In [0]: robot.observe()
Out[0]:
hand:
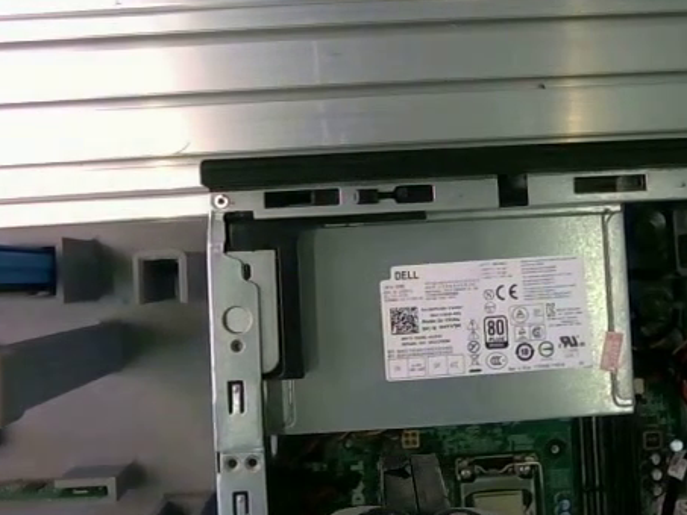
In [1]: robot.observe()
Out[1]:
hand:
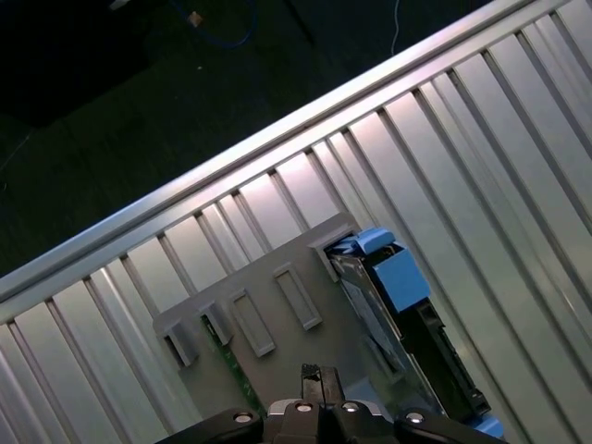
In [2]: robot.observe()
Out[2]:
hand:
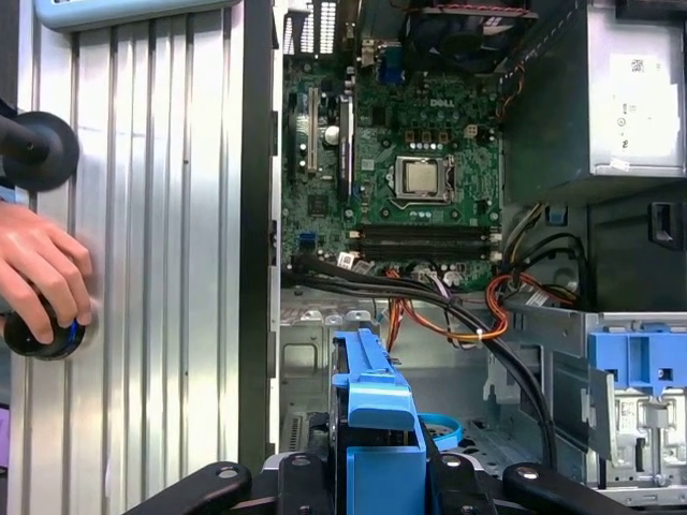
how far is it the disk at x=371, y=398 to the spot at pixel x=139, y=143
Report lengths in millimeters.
440mm.
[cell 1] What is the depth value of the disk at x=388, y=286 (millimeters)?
183mm.
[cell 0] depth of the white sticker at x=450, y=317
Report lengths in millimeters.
222mm.
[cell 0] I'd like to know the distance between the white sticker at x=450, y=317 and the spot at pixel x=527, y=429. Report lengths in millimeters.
175mm.
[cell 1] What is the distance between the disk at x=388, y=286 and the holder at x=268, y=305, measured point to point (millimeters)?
164mm.
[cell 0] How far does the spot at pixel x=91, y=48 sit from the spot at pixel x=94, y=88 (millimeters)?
26mm.
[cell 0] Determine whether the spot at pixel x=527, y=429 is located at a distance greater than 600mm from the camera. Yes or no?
No.
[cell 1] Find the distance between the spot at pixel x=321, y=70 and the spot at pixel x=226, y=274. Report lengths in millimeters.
1070mm.
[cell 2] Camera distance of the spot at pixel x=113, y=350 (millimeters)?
442mm.
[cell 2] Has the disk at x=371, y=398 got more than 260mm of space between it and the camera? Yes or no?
No.
